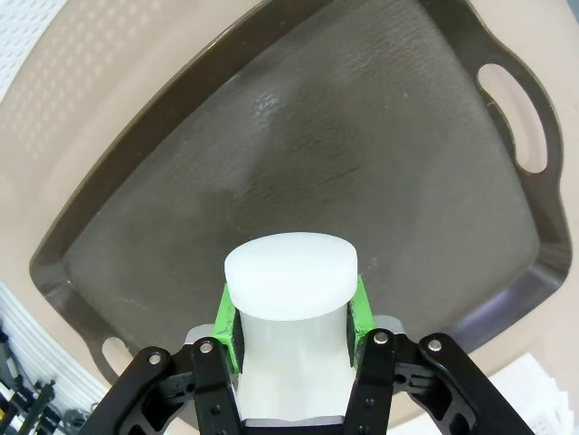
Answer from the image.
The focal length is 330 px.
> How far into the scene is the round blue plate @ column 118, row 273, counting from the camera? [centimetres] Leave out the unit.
Not in this picture
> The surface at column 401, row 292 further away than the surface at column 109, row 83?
Yes
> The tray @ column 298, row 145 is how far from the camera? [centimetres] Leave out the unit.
19.9
